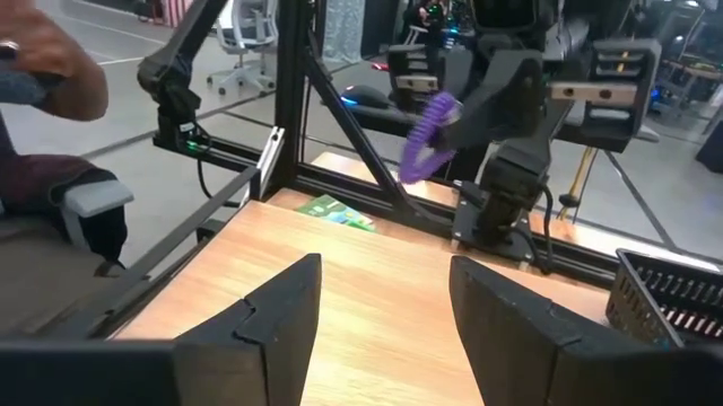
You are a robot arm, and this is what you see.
Determine whether the point at (142, 306) is positioned farther from the camera than the point at (164, 140).
1. No
2. Yes
1

Find the depth of the point at (499, 282).
1. 4.0 centimeters
2. 8.5 centimeters
3. 2.7 centimeters
4. 5.8 centimeters
2

Which is the far one, the point at (415, 164) or the point at (289, 333)?
1. the point at (415, 164)
2. the point at (289, 333)
1

Estimate depth: the point at (42, 309).
1. 16.2 centimeters
2. 29.8 centimeters
3. 100.8 centimeters
4. 54.8 centimeters
4

